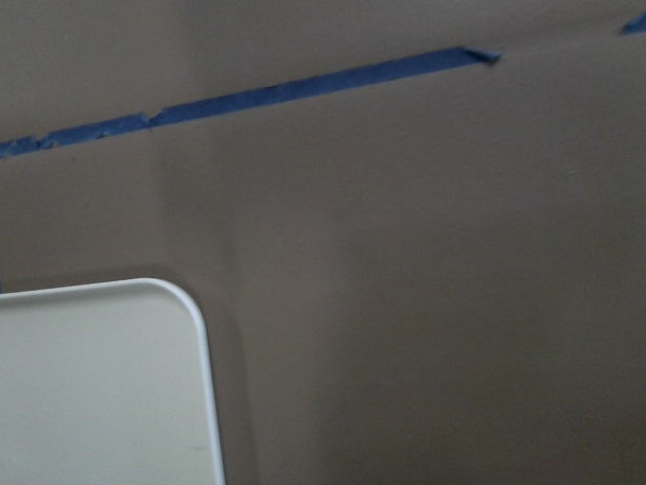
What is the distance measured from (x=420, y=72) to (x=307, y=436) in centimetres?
20.7

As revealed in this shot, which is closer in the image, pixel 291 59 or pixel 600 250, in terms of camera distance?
pixel 600 250

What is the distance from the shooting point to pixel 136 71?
0.940ft

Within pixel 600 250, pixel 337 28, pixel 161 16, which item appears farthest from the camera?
pixel 161 16

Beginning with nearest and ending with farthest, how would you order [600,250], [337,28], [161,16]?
[600,250]
[337,28]
[161,16]

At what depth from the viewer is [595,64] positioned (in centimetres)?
23.0

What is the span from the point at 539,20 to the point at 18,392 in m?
0.374

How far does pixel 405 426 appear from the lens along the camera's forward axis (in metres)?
0.264

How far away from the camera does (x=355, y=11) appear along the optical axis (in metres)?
0.254

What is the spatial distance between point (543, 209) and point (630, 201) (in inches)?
1.51

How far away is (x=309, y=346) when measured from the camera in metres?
0.274

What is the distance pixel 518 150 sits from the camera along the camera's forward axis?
0.241m

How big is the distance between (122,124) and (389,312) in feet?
0.629

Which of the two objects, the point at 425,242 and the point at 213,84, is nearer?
the point at 425,242

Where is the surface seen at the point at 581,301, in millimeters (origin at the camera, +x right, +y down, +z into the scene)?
(126, 29, 239)

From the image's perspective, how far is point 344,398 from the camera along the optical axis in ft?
0.890

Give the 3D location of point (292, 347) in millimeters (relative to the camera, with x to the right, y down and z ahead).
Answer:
(-17, 59, 276)

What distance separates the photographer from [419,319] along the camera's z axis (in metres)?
0.259

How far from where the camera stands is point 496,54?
0.240 m

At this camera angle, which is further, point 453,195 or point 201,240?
point 201,240

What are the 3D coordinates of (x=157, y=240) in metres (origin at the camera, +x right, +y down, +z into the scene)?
(-0.099, -0.001, 0.291)

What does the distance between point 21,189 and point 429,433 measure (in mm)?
289

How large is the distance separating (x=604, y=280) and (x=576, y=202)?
0.040 metres
